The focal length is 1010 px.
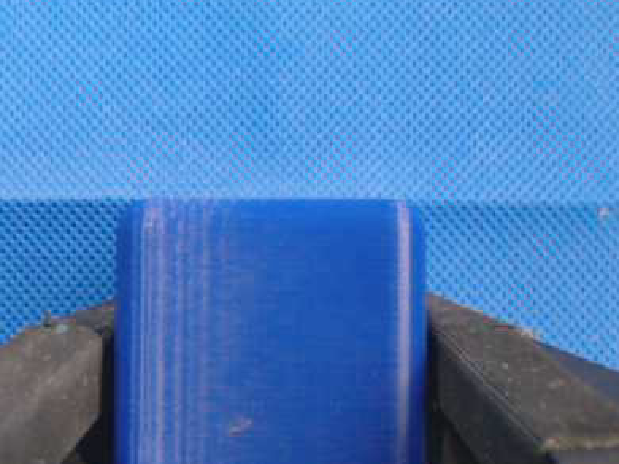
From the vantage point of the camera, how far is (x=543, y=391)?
110mm

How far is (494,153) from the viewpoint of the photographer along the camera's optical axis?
0.171 meters

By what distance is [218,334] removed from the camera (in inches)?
5.08

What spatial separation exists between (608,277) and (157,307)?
8.1cm

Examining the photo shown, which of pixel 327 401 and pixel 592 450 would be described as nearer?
pixel 592 450

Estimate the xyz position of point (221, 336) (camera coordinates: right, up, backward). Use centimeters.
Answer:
(-1.1, -1.3, -12.9)

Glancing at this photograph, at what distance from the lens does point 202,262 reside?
0.130m

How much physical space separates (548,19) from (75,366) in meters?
0.099

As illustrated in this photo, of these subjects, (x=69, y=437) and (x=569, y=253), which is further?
(x=569, y=253)

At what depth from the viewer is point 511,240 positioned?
171 mm

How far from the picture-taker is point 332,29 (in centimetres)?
17.2

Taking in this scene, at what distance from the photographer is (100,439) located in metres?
0.141

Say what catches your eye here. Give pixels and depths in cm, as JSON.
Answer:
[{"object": "blue block", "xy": [270, 356], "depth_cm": 12.9}, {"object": "blue cloth", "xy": [280, 48], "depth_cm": 17.2}]

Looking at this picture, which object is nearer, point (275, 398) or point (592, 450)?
point (592, 450)

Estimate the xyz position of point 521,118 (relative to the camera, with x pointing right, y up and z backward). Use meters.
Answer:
(0.035, 0.019, -0.172)

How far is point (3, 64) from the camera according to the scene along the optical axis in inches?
6.72

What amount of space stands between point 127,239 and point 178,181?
0.040 m
